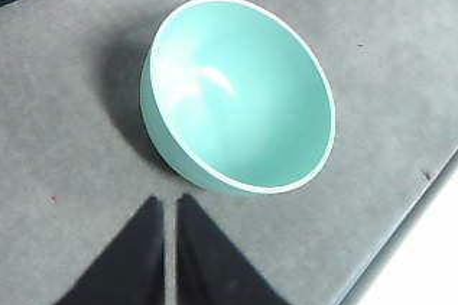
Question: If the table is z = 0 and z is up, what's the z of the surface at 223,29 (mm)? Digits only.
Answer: 27

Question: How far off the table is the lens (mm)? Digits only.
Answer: 332

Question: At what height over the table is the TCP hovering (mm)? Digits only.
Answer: 223

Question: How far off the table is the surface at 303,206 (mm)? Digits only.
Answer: 0

